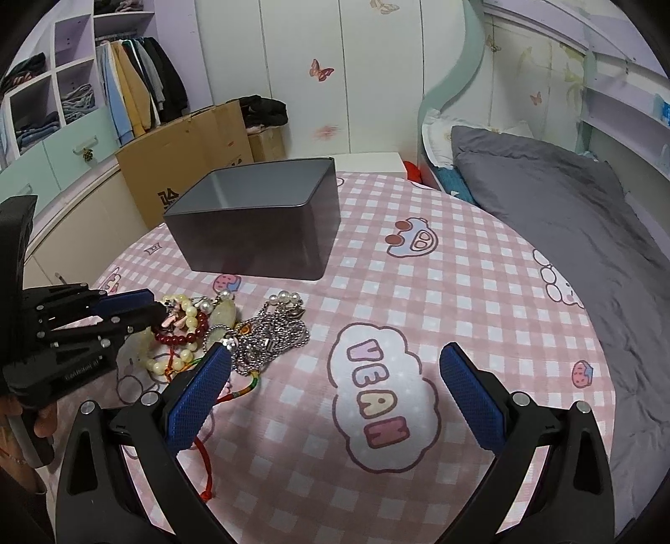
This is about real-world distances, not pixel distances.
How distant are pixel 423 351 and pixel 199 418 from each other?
0.129m

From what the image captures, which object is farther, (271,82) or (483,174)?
(271,82)

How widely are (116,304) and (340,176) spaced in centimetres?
29.8

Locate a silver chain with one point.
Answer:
[272,335]

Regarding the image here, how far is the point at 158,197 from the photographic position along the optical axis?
2.540ft

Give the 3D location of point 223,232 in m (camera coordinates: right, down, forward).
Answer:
(-0.085, -0.031, 0.185)

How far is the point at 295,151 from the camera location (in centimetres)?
132.0

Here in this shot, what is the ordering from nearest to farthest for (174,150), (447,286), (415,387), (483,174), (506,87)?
1. (415,387)
2. (447,286)
3. (174,150)
4. (483,174)
5. (506,87)

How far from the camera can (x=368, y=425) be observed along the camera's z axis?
0.121 meters

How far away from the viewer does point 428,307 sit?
0.173m

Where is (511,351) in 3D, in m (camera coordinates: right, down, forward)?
(0.118, 0.053, 0.137)

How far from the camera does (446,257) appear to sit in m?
0.208

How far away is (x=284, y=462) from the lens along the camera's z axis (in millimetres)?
108

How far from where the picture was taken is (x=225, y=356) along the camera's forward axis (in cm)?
10.4

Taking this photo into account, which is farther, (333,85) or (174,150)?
(333,85)

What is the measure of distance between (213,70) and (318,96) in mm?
618

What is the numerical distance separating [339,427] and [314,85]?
1387mm

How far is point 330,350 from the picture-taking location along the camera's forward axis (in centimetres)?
15.9
